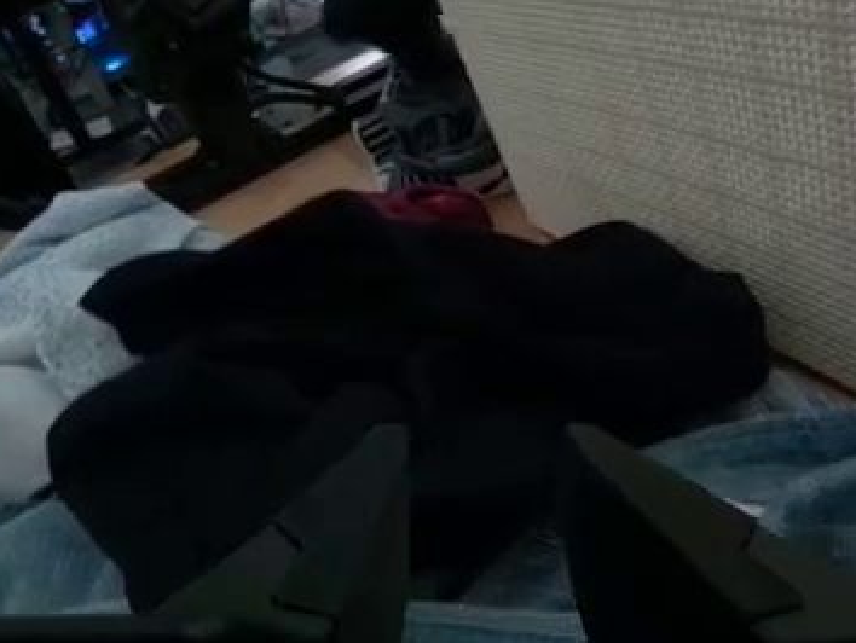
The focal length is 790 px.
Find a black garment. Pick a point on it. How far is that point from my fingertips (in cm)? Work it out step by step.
Where the fingertips would meet: at (485, 452), depth ≈ 10.9 cm
Black garment: at (516, 337), depth ≈ 21.6 cm
Forward = object depth − fingertip depth = 21.6 − 10.9 = 10.7 cm
Right of the fingertips ≈ 1.9 cm
Down from the fingertips ≈ -1.3 cm
Straight-line distance = √(forward² + right² + down²) = √(10.7² + 1.9² + (-1.3)²) = 10.9 cm
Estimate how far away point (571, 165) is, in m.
0.379
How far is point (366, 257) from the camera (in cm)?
22.9
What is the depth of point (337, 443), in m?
0.177
